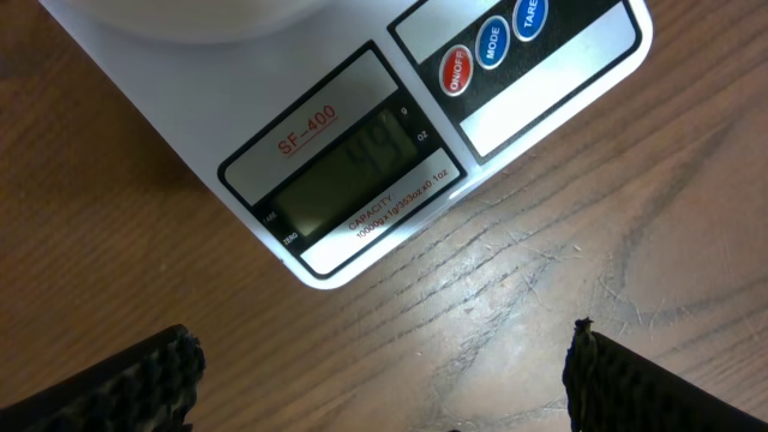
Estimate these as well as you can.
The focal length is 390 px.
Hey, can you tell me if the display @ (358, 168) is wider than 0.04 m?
No.

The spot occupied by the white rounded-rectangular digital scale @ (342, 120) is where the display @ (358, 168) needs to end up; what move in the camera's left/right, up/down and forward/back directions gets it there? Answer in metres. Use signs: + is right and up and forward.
-0.005, +0.015, -0.006

